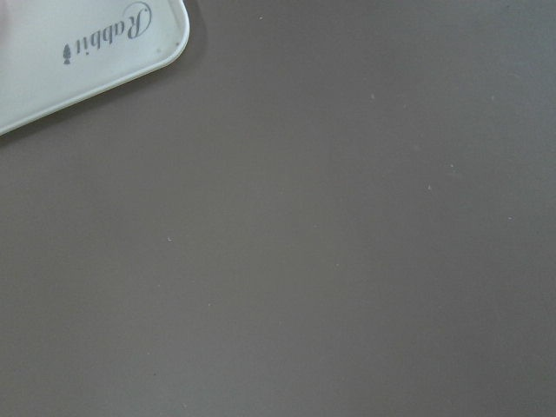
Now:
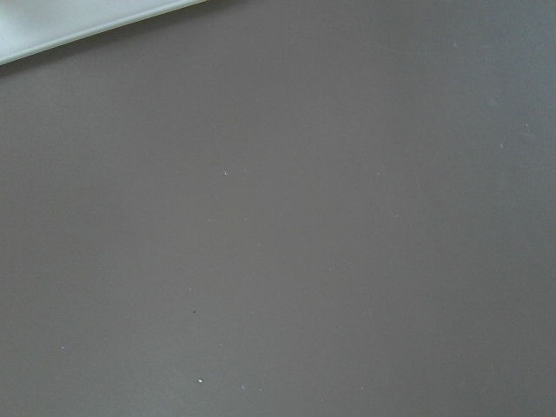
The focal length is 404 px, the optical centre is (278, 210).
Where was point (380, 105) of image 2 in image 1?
[309, 161]
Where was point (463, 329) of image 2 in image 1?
[414, 368]
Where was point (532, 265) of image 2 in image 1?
[472, 299]
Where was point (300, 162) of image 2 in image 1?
[239, 223]
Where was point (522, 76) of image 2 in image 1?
[441, 119]
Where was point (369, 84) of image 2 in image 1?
[296, 142]
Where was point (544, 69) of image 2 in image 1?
[461, 110]
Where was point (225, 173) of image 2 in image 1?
[169, 240]
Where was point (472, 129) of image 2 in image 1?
[399, 175]
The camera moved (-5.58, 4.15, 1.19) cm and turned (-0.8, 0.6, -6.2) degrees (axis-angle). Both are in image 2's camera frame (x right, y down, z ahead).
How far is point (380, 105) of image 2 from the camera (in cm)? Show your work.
Same point in image 1: (309, 161)
Lens distortion: small
With the camera's turn undone = (309, 161) rotated by (0.8, -0.6, 6.2) degrees = (310, 159)
Disparity in x = 310 − 380 = -70 px
Pixels from centre = 310 − 278 = 32 px
Depth = (focal length × move right − pixels from centre × move ahead) / disparity = (404 × (-5.58) − 32 × 1.19) / (-70) = (-2254.32 − 38.08) / (-70) = -2292.4 / (-70) = 32.7 cm
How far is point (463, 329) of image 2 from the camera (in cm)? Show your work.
Same point in image 1: (414, 368)
Lens distortion: small
With the camera's turn undone = (414, 368) rotated by (0.8, -0.6, 6.2) degrees = (391, 374)
Disparity in x = 391 − 463 = -72 px
Pixels from centre = 391 − 278 = 113 px
Depth = (focal length × move right − pixels from centre × move ahead) / disparity = (404 × (-5.58) − 113 × 1.19) / (-72) = (-2254.32 − 134.47) / (-72) = -2388.79 / (-72) = 33.2 cm
